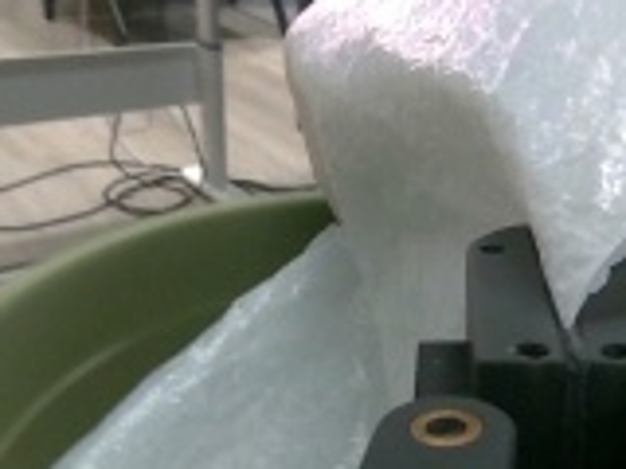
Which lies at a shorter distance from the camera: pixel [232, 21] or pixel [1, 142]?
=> pixel [1, 142]
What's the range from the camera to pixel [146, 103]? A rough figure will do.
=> ~213 centimetres
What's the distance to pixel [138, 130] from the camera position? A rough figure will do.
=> ~266 centimetres
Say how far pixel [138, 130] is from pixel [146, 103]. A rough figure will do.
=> ~54 centimetres
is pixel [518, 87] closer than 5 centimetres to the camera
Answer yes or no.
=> no
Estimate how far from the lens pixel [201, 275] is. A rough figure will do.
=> ~27 centimetres
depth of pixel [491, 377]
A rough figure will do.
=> ~8 centimetres
